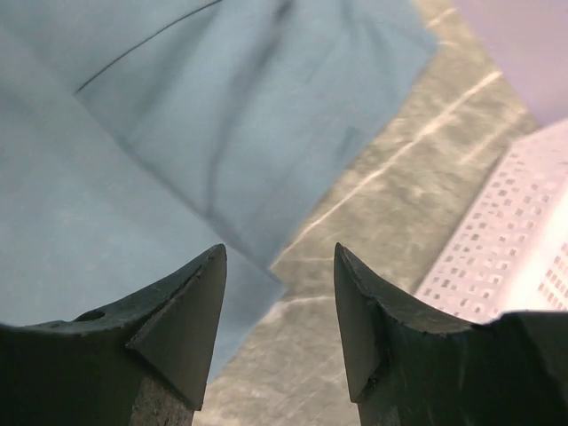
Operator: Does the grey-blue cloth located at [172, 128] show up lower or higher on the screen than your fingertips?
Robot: higher
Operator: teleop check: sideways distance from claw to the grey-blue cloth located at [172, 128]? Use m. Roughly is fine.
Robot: 0.07 to the left
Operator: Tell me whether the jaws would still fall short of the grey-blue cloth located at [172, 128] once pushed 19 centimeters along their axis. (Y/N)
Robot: N
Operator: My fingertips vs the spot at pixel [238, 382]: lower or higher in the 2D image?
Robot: higher
